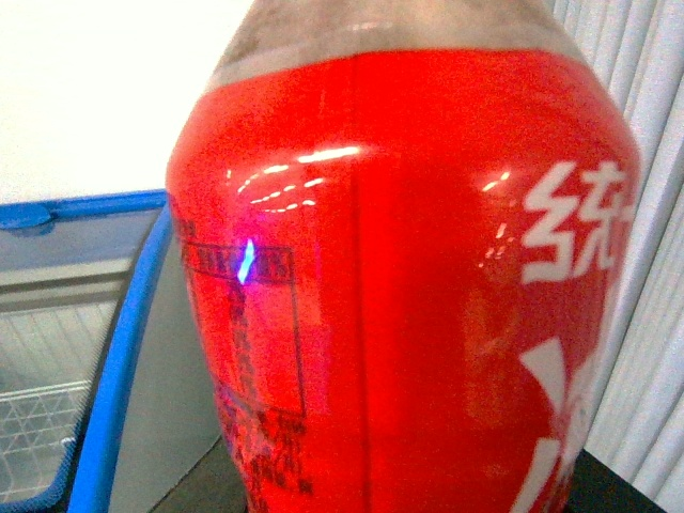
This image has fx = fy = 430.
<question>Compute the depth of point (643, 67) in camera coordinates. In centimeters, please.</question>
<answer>34.7</answer>
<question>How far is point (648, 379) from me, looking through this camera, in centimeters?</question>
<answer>38.8</answer>
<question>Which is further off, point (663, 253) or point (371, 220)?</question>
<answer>point (663, 253)</answer>
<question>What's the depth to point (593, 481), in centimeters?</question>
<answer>6.7</answer>
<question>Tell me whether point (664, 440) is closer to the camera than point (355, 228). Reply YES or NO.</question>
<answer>NO.</answer>
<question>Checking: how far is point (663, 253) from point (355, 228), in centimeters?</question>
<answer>39.3</answer>
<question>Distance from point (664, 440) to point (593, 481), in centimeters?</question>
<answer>42.1</answer>
